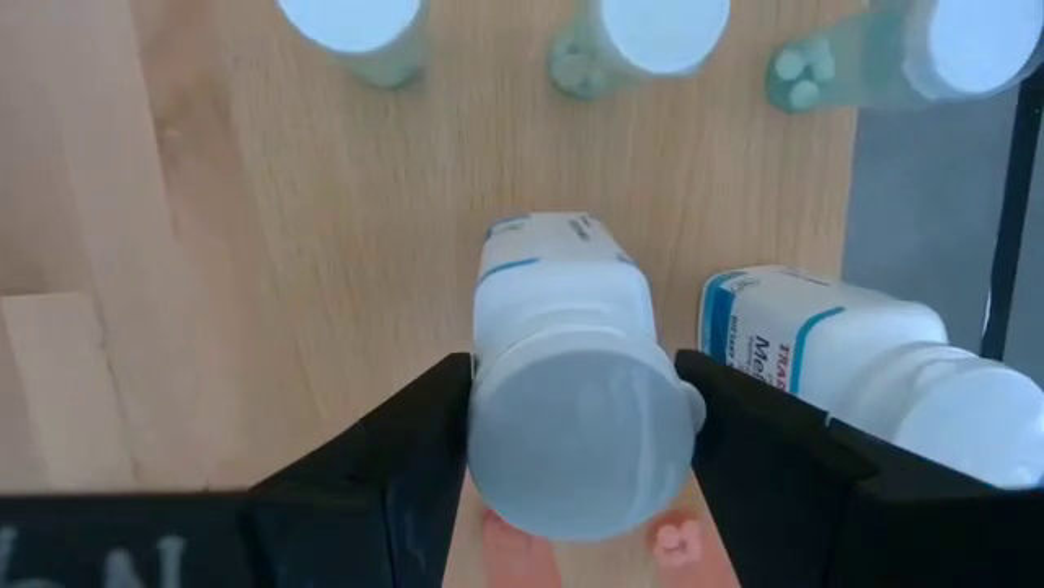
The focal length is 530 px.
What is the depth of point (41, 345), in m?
0.29
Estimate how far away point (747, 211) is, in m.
0.18
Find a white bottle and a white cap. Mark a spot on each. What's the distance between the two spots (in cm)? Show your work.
White bottle: at (845, 345), depth ≈ 12.0 cm
White cap: at (664, 33), depth ≈ 10.2 cm
Gap in the image plane ≈ 7.7 cm
Depth gap = 12.0 − 10.2 = 1.8 cm
Total distance = √(gap in the image plane² + depth gap²) = √(7.7² + 1.8²) = 7.9 cm
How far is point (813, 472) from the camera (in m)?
0.06
